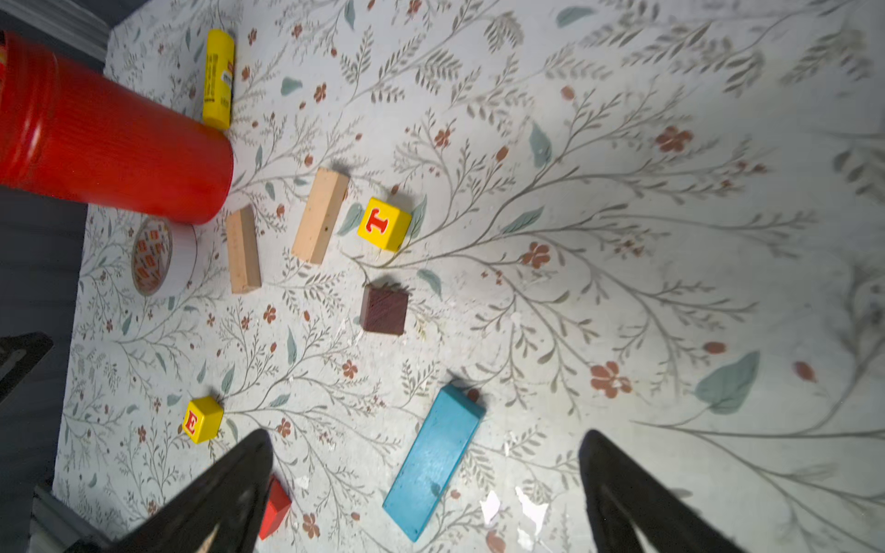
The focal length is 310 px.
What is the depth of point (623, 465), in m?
0.08
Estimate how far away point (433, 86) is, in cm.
23.7
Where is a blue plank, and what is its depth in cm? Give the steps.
Pixel: (440, 444)
Edge pixels: (399, 526), (464, 396)
Size in the image = √((464 - 399)² + (526 - 396)²) = 145 px
Actual size ≈ 9.2 cm
Depth = focal length · actual size / size in the image = 310 · 9.2 / 145 = 19.7 cm
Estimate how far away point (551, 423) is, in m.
0.18
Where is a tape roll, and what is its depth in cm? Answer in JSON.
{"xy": [176, 244], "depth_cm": 34.2}
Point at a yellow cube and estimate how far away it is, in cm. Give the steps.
Pixel: (385, 223)
Edge pixels: (363, 216), (405, 235)
Size in the image = √((405 - 363)² + (235 - 216)²) = 46 px
Actual size ≈ 3.3 cm
Depth = focal length · actual size / size in the image = 310 · 3.3 / 46 = 22.2 cm
